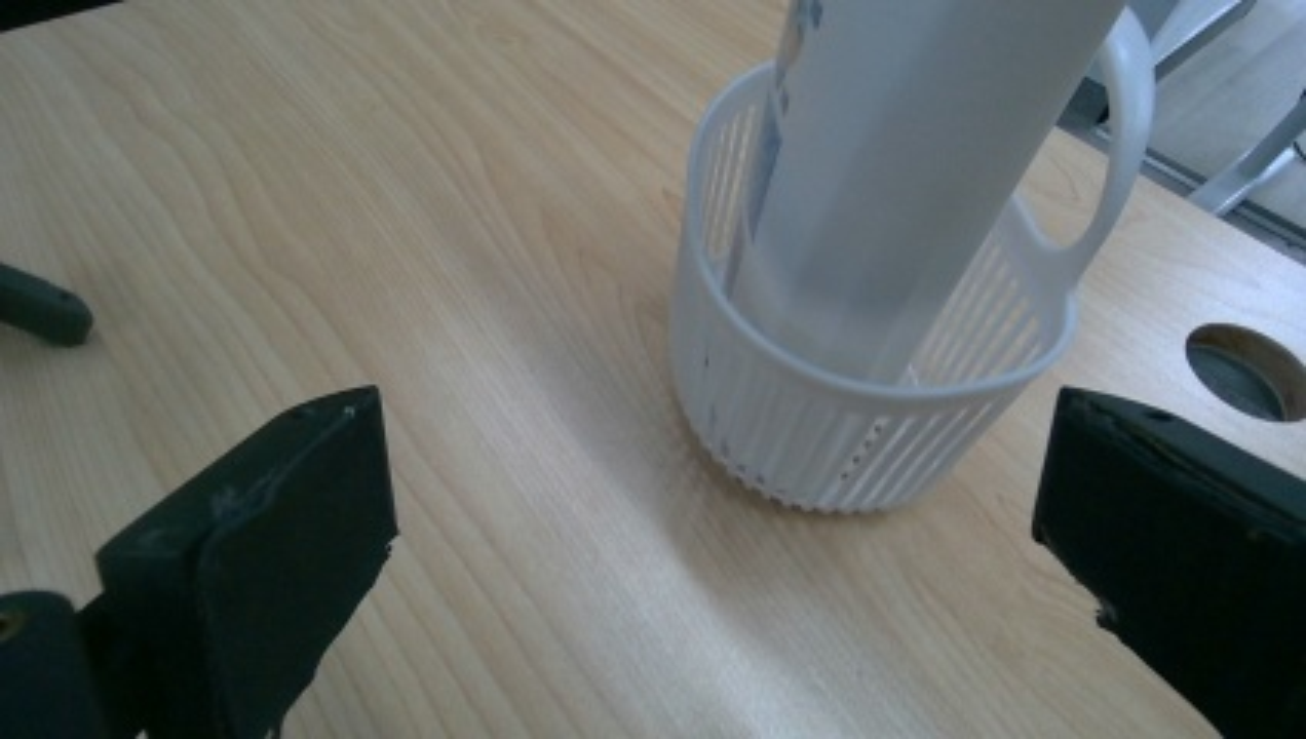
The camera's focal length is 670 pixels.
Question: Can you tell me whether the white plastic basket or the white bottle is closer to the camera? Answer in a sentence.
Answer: Of the white bottle and the white plastic basket, the one nearer the lens is the white bottle.

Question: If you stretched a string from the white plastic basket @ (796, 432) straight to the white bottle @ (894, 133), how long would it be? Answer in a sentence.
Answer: The real-world distance between the white plastic basket @ (796, 432) and the white bottle @ (894, 133) is approximately 86 mm.

